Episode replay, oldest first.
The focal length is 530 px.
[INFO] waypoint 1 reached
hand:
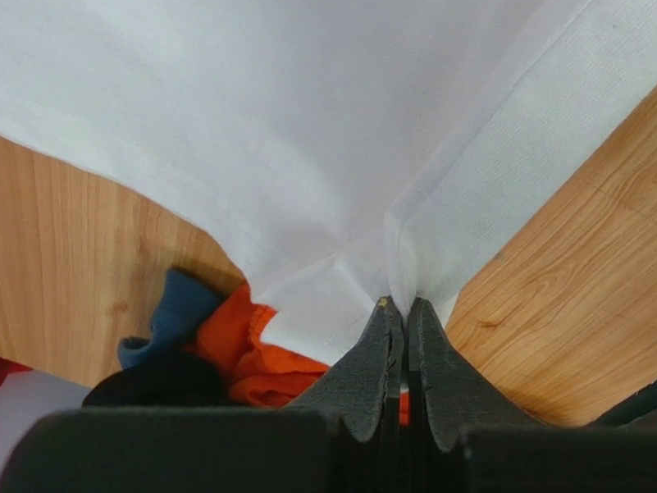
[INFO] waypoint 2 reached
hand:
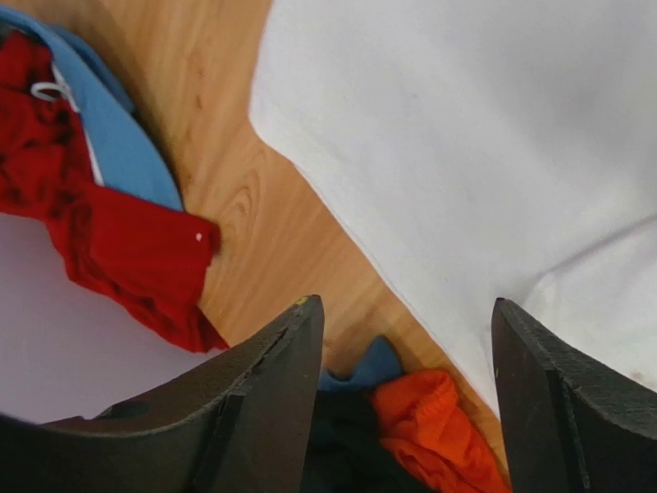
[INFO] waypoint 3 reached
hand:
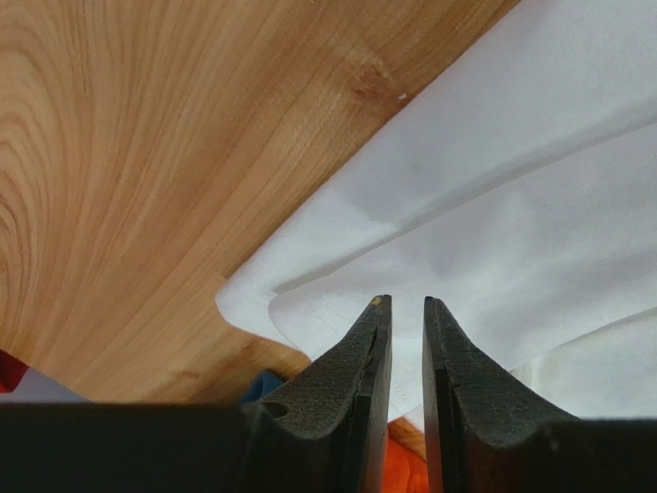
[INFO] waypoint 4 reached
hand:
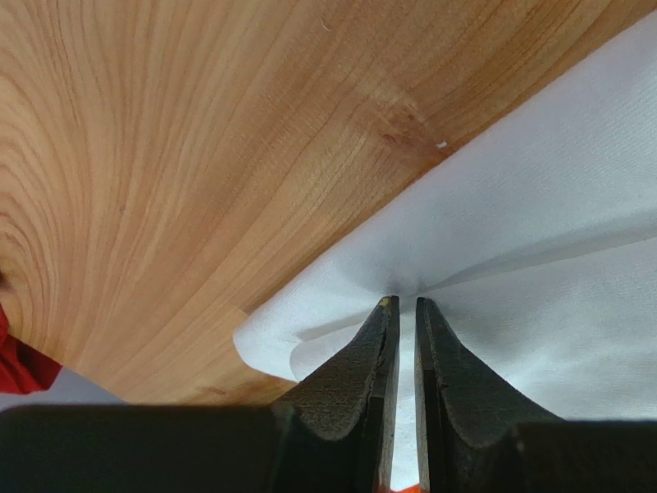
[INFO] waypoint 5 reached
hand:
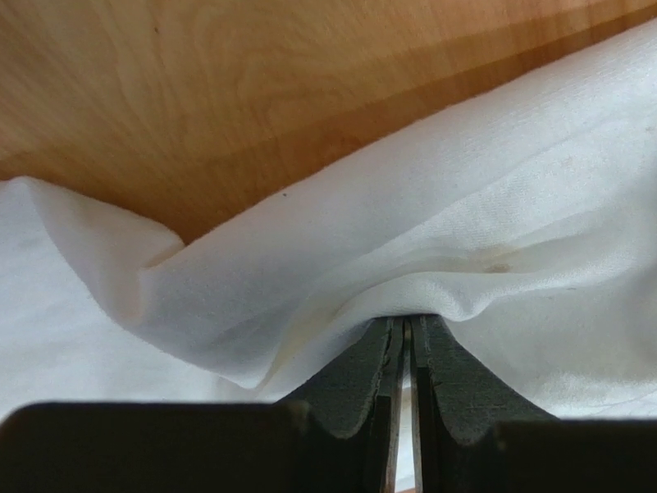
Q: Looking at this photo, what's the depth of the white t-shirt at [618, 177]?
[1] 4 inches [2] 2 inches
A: 1
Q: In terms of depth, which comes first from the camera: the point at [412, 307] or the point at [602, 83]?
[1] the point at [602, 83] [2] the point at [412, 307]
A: 1
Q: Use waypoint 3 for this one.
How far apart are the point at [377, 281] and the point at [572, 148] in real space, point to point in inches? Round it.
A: 3 inches
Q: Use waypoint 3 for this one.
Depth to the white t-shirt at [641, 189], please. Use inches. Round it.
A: 5 inches
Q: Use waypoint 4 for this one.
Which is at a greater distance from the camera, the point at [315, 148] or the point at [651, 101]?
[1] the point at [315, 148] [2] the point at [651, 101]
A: 1
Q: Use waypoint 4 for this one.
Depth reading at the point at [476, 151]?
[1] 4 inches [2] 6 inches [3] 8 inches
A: 1
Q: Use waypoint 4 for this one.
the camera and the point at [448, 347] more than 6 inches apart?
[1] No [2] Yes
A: 1
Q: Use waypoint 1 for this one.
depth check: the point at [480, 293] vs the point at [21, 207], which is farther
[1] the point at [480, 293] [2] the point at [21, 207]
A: 2
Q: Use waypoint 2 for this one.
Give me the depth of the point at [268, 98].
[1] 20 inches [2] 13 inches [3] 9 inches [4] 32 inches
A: 2
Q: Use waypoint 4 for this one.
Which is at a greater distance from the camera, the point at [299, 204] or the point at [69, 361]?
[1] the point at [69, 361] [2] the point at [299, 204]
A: 1
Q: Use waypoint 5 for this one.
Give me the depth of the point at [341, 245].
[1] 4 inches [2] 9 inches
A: 1
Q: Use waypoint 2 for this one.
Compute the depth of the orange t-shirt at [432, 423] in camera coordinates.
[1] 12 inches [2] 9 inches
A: 1
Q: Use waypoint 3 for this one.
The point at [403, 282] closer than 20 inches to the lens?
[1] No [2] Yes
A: 2
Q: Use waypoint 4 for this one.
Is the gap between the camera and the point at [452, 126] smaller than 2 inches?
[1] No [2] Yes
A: 1
